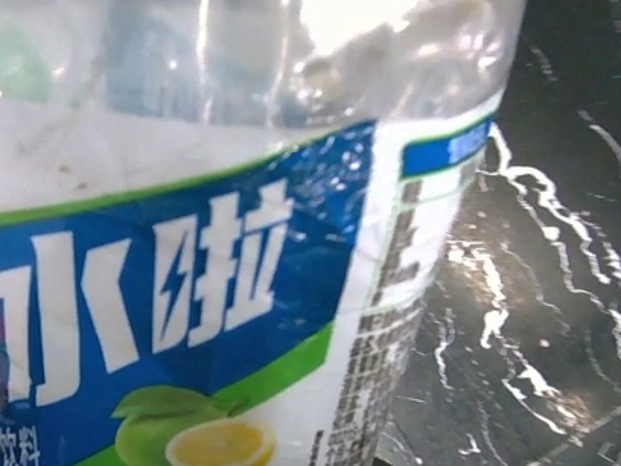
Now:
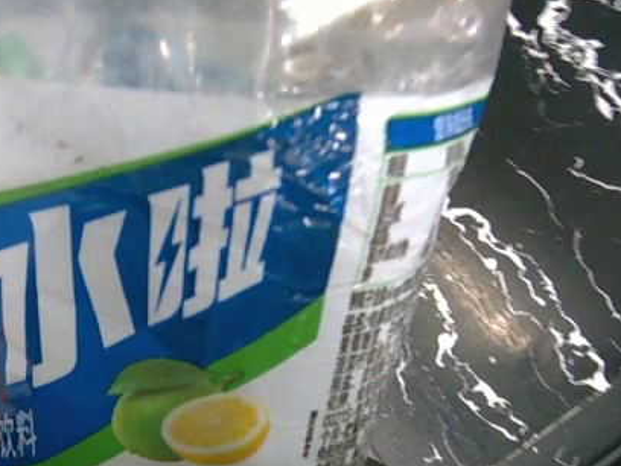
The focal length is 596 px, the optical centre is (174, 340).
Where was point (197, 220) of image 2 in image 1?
moved
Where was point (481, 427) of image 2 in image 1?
[526, 417]
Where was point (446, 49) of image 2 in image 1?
moved
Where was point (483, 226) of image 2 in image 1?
[546, 188]
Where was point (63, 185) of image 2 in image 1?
moved
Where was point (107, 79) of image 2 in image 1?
moved
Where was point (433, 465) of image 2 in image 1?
[469, 458]
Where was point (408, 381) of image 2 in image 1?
[449, 363]
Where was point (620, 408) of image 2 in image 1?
out of view
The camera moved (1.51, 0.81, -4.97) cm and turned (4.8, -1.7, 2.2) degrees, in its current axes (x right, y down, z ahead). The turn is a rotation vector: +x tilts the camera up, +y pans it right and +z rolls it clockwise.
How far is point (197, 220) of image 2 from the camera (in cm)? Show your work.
Same point in image 1: it moved, so can't triangulate
Depth ≈ 5.8 cm
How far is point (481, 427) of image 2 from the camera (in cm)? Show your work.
Same point in image 1: (526, 417)
Lens distortion: small
Corrected for the turn = (526, 417) rotated by (-4.8, 1.7, -2.2) degrees = (559, 456)
Disparity in x = 559 − 481 = 78 px
Pixels from centre = 559 − 174 = 385 px
Depth = (focal length × move right − pixels from centre × move ahead) ÷ disparity = (596 × 1.51 − 385 × (-4.97)) ÷ 78 = (899.96 − (-1913.45)) ÷ 78 = 2813.41 ÷ 78 = 36.1 cm
